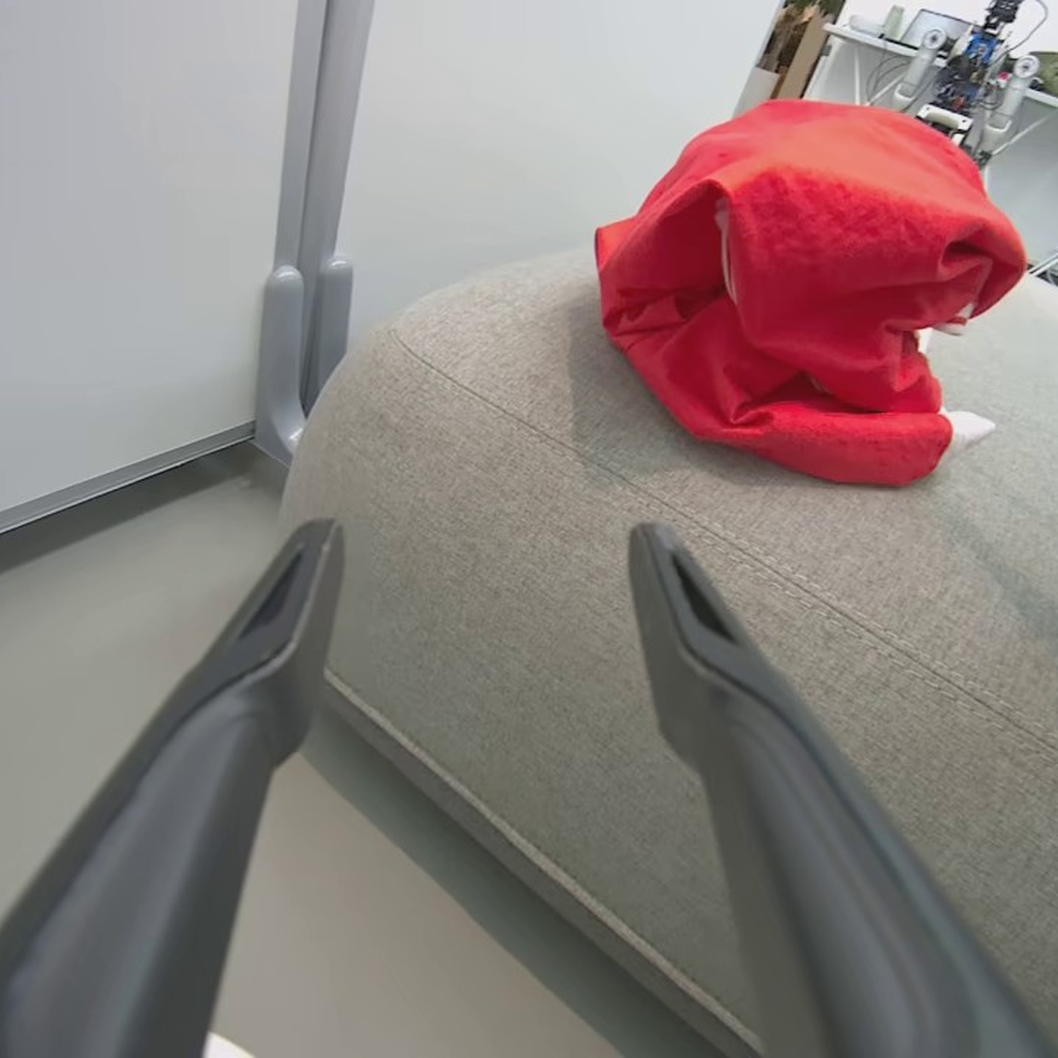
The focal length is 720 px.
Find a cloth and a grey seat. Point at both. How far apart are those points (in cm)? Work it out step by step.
Cloth: at (820, 240), depth ~ 25.6 cm
Grey seat: at (1029, 622), depth ~ 28.6 cm
Offset in the image plane ~ 17.4 cm
Depth offset = 28.6 - 25.6 = 3.0 cm
Total distance = sqrt(offset in the image plane**2 + depth offset**2) = sqrt(17.4**2 + 3.0**2) = 17.7 cm
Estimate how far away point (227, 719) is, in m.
0.07
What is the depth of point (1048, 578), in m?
0.30
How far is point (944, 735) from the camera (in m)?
0.27
